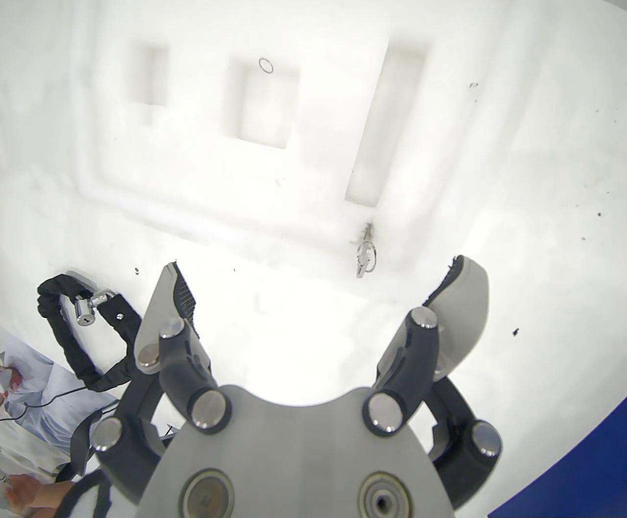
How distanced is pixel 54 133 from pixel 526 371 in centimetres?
54.1

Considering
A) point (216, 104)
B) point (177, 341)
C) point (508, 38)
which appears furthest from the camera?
point (216, 104)

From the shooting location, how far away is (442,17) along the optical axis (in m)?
0.111

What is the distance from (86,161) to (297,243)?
0.639ft

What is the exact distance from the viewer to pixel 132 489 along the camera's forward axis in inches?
2.07

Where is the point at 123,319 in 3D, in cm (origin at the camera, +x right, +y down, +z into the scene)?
(-23.1, 8.9, 28.9)

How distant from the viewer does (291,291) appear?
23.1 cm

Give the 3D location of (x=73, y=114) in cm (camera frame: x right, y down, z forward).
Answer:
(-19.1, -11.1, 17.8)

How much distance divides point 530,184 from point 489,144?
62 mm

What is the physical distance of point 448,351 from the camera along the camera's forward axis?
0.075 metres

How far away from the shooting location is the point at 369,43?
0.409 ft

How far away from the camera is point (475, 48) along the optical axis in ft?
0.363

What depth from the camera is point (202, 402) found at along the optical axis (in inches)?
2.18

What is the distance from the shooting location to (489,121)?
0.120 metres

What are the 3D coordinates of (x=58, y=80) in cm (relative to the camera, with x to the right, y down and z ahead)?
(-25.1, -17.2, 21.1)

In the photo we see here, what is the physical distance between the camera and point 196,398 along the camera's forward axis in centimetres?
5.9

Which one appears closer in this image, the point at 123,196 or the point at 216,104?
the point at 216,104

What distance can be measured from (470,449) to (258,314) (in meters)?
0.215

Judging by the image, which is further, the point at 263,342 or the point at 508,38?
the point at 263,342

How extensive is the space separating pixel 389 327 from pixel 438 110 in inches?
7.01

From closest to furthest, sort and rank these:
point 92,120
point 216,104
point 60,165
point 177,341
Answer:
point 177,341
point 216,104
point 92,120
point 60,165

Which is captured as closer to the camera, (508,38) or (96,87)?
(508,38)

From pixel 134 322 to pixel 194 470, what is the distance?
1.051 ft
